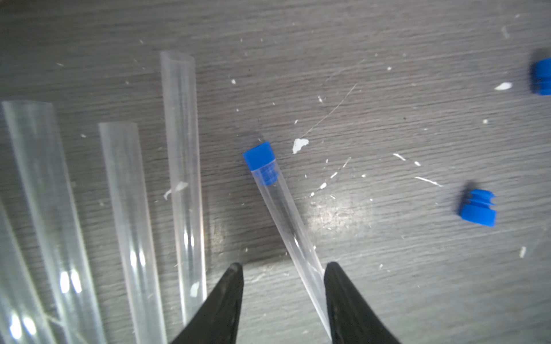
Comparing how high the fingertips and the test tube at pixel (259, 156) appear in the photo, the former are lower.
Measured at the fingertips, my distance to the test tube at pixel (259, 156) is 0.057 m.
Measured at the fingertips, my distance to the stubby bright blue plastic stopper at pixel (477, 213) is 0.134 m.
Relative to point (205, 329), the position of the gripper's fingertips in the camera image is higher.
